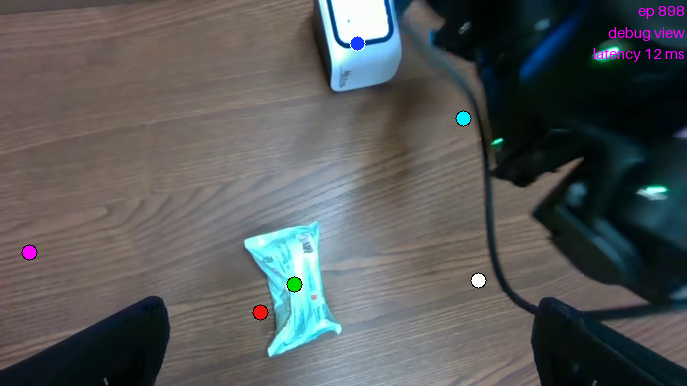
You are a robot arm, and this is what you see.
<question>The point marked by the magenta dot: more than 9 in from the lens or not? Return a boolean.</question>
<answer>True</answer>
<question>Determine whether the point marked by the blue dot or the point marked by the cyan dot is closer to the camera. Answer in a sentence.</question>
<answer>Looking at the point marked by the blue dot and the point marked by the cyan dot, what sits nearer the lens is the point marked by the blue dot.</answer>
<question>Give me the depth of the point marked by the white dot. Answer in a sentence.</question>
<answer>Looking through the camera, the point marked by the white dot is about 17.1 in away.</answer>
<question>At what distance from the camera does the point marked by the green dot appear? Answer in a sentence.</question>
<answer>The estimated depth of the point marked by the green dot from the camera is 14.5 in.</answer>
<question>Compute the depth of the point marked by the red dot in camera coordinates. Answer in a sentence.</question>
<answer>In camera coordinates, the point marked by the red dot has a depth of 15.3 in.</answer>
